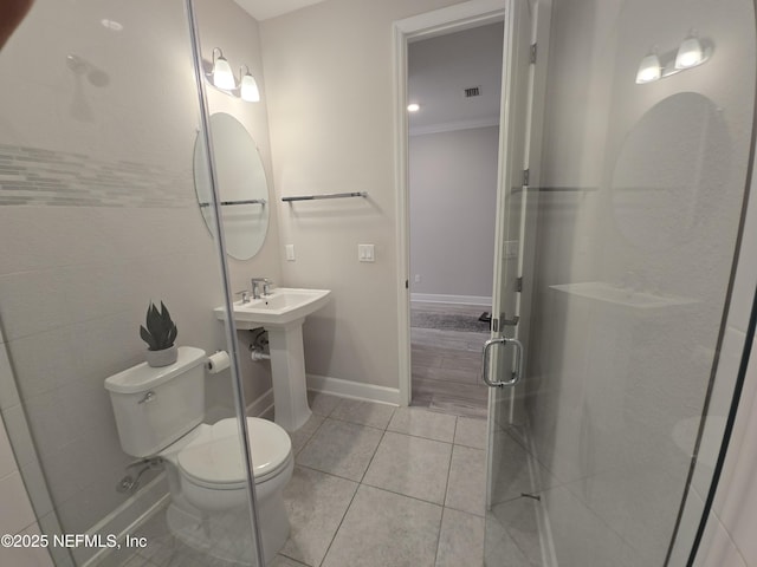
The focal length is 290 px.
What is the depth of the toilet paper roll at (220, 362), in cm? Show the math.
Opposite edges: (207, 362), (230, 362)
Real span: about 9.3 cm
Span in pixels = 230 - 207 = 23 px
Depth = focal length * real span / span in pixels = 290 * 9.3 / 23 = 117.3 cm
